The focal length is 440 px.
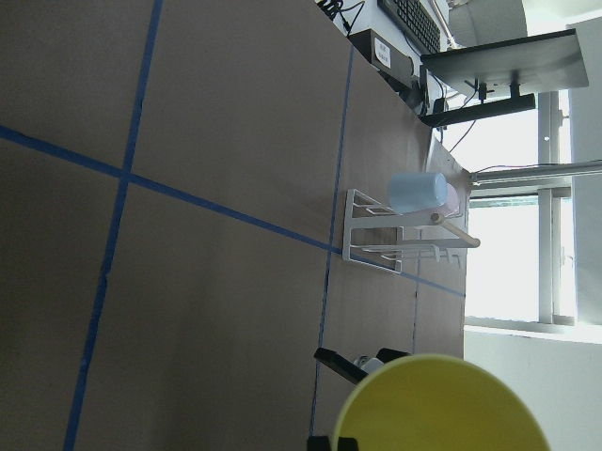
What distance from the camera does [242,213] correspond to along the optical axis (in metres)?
0.58

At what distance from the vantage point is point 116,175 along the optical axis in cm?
43.9

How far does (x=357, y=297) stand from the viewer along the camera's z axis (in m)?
0.83

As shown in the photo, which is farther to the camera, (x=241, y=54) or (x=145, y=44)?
(x=241, y=54)

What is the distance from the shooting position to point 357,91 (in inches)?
33.44

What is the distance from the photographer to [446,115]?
49.34 inches

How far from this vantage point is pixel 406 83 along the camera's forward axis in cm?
113.7

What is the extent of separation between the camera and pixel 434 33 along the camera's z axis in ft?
4.79

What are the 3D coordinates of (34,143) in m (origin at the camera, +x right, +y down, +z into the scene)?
(-0.232, -0.074, 0.378)

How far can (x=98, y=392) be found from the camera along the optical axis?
41.7 cm

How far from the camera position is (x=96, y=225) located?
421 mm

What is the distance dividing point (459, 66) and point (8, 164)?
98.7 cm

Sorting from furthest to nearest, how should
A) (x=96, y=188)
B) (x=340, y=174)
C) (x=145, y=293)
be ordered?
(x=340, y=174), (x=145, y=293), (x=96, y=188)

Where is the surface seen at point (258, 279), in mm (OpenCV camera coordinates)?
(-60, 71, 604)

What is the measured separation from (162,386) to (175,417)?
0.142 ft

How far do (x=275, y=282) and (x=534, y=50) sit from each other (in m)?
0.77

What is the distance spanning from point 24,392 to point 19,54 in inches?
11.30

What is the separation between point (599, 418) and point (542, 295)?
0.67 m

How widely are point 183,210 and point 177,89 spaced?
0.457 ft

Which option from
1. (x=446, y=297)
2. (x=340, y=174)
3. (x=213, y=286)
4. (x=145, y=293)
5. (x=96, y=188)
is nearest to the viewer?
(x=96, y=188)

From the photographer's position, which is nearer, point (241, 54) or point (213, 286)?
point (213, 286)

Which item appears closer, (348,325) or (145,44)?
(145,44)

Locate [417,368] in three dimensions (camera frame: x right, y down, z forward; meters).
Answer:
(0.054, 0.066, 0.204)
